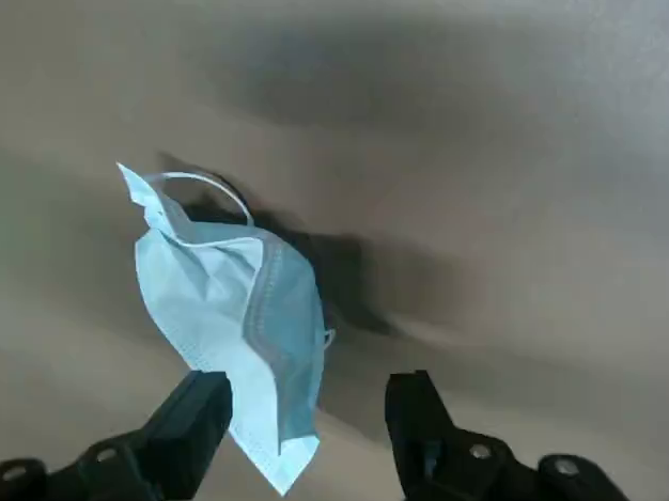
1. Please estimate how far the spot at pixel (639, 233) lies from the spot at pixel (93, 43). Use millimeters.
251
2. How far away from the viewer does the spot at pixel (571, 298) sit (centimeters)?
16.8
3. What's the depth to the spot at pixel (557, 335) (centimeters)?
17.7
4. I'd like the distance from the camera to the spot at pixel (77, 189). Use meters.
0.248
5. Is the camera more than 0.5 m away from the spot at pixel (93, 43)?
nope
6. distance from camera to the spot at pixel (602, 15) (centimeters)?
12.7
